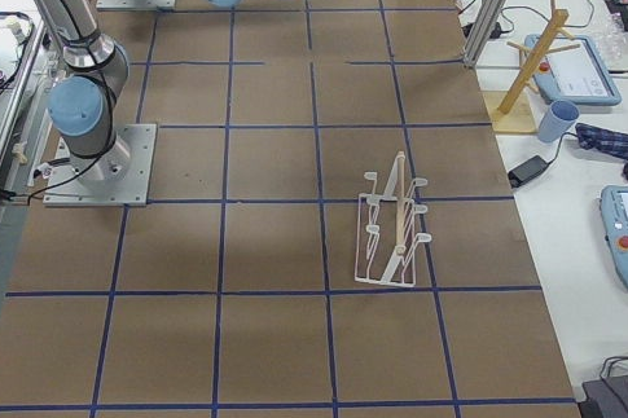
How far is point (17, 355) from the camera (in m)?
1.000
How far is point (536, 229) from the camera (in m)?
1.222
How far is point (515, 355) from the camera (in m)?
0.988
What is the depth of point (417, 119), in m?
1.307
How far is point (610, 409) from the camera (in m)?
0.930
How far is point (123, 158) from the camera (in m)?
1.182
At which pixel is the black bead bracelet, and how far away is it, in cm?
(627, 168), 130.8 cm
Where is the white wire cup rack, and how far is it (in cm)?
(386, 227), 113.8 cm
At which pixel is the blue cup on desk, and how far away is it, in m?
(560, 115), 1.303 m
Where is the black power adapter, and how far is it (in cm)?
(531, 167), 129.3 cm
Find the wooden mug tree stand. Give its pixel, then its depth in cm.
(513, 111), 140.0 cm
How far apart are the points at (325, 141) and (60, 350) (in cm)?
80.7
